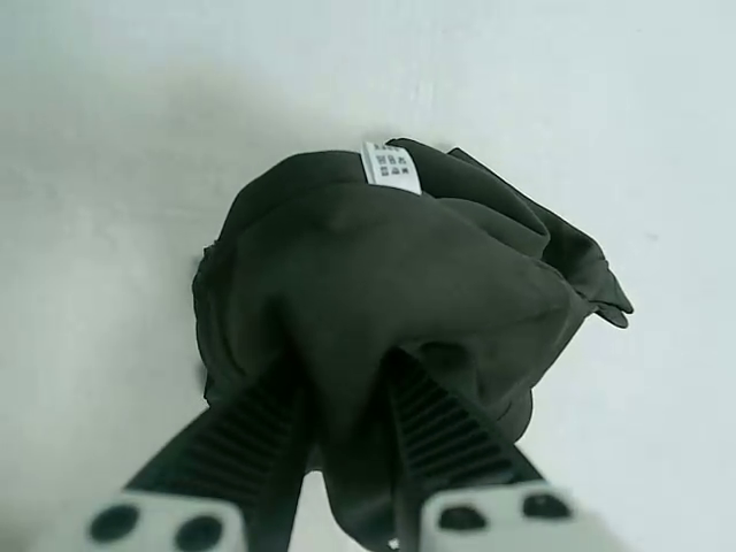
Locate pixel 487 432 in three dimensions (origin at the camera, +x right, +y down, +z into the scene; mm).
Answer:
(20, 28, 94)

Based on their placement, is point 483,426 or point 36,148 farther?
point 36,148

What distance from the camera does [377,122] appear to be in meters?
0.251

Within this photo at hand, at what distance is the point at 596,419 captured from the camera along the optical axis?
27.7 centimetres

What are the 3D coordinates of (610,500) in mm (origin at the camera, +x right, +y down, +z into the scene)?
(124, 121, 281)

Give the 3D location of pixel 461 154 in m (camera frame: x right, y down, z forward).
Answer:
(0.040, -0.059, 0.251)

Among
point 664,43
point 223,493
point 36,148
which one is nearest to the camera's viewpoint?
point 223,493

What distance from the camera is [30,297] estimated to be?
0.234 metres

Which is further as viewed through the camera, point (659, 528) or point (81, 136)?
point (659, 528)

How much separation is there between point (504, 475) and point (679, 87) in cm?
26.6

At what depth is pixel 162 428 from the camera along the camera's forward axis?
9.66 inches

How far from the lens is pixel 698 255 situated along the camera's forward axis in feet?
0.916

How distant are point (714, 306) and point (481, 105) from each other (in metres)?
0.168

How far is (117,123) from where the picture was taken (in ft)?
0.768

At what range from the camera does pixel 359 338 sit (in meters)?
0.122

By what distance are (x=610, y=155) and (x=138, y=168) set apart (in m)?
0.231

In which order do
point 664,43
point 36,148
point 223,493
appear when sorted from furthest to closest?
point 664,43, point 36,148, point 223,493

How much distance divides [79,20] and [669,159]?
293 millimetres

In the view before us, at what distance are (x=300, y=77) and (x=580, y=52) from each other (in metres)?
0.141

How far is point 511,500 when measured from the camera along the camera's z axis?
7.7 centimetres

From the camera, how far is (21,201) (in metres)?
0.231

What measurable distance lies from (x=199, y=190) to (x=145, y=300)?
57 millimetres

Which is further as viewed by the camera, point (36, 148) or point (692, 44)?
point (692, 44)
